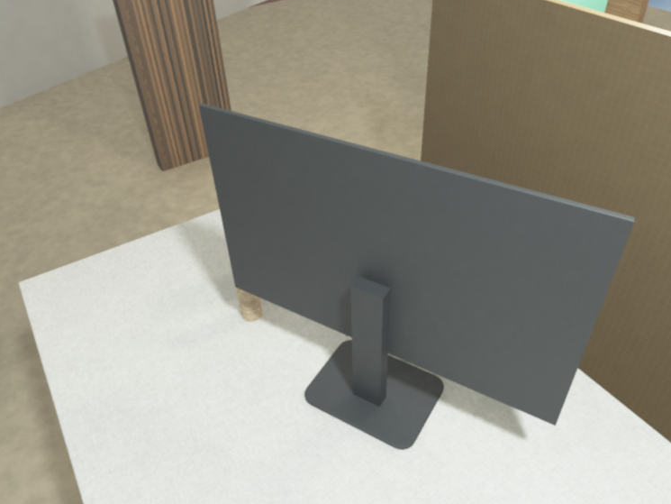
- z offset the cylinder at (249, 306) from the monitor at (412, 271) (m): 0.350
- z offset the point at (220, 247) from the point at (240, 152) (m): 0.529
- z offset the point at (462, 372) from the point at (544, 307) (m): 0.155
